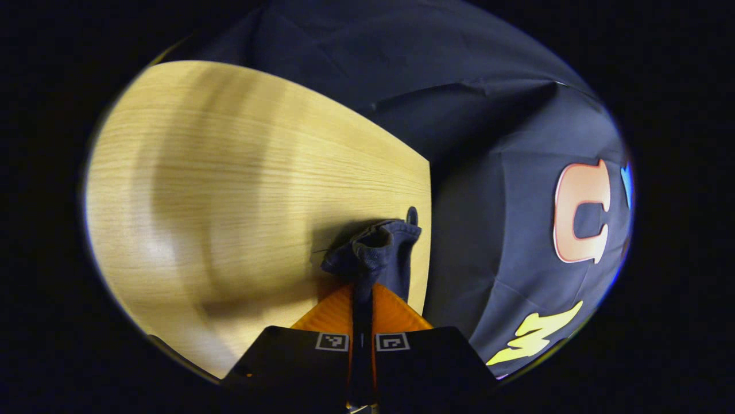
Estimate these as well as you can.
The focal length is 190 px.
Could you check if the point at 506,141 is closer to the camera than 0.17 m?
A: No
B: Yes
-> A
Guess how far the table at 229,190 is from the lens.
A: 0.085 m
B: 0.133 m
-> A
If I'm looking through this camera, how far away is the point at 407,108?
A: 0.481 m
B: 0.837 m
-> A
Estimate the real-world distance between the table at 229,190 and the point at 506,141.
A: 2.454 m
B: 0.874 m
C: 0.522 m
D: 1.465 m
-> C
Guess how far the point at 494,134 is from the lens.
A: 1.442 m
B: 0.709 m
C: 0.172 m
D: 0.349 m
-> D
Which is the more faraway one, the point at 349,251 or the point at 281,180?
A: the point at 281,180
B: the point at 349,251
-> B
